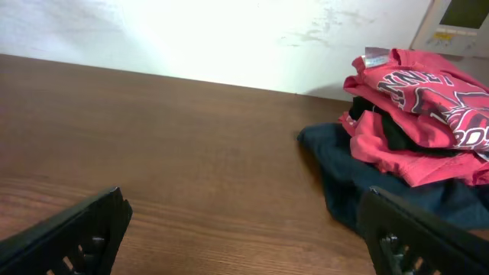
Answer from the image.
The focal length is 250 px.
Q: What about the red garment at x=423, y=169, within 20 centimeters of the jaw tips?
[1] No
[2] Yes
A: [1]
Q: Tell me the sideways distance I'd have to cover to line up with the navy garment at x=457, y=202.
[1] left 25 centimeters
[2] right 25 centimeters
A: [2]
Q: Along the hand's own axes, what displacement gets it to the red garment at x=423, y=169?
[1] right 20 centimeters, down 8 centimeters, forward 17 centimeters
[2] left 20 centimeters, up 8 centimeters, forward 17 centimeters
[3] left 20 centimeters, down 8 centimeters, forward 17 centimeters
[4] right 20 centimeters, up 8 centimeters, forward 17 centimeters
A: [1]
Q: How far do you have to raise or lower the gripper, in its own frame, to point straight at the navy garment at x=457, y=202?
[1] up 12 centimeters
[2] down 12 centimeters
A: [2]
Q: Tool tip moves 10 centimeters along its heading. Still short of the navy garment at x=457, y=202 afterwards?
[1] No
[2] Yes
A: [2]
